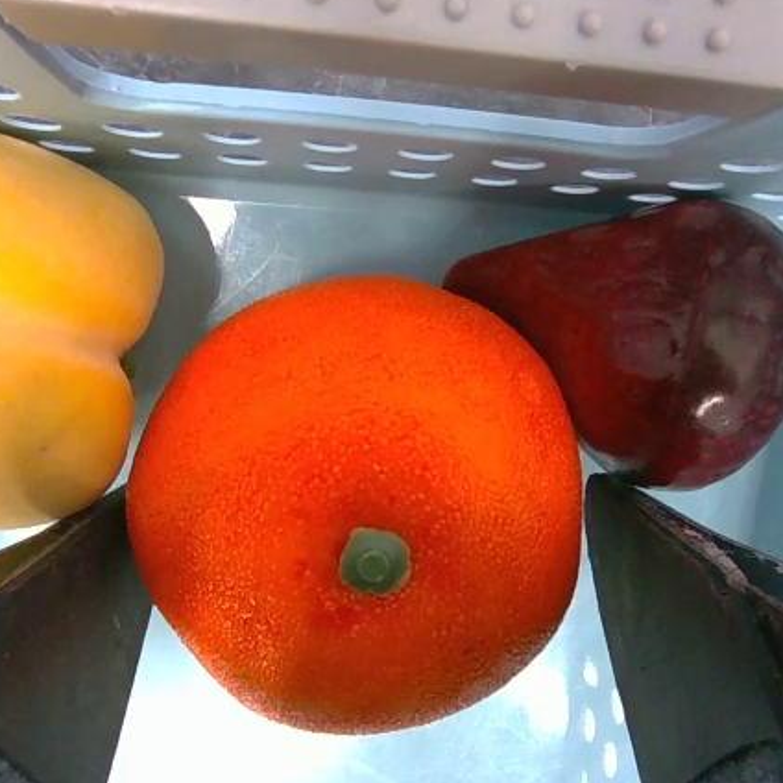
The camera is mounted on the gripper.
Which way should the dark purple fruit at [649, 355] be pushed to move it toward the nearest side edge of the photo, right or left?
right
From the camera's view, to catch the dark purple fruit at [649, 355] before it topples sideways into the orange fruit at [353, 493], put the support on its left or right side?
left
